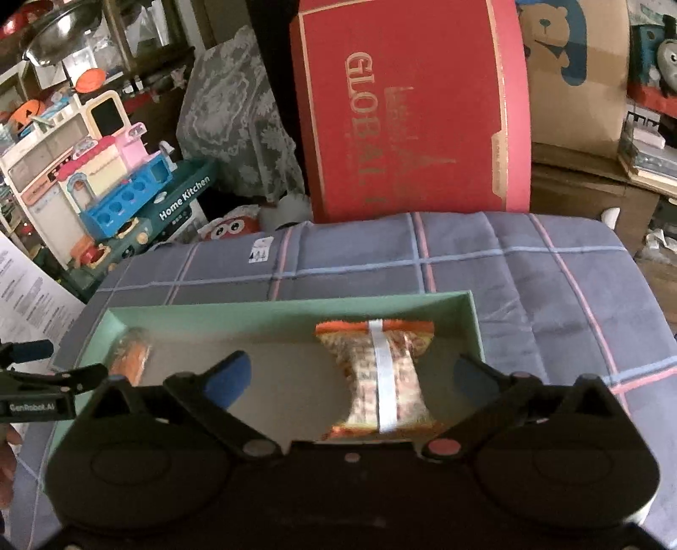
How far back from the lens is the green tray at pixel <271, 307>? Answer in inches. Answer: 9.7 in.
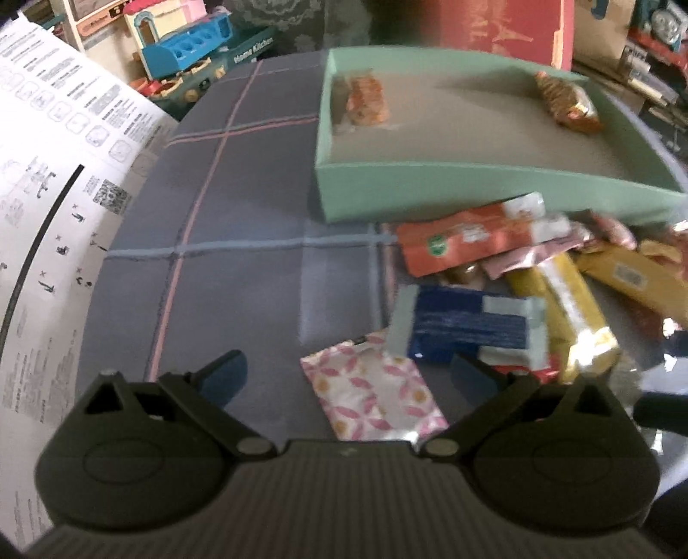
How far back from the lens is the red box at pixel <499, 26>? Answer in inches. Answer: 17.5 in.
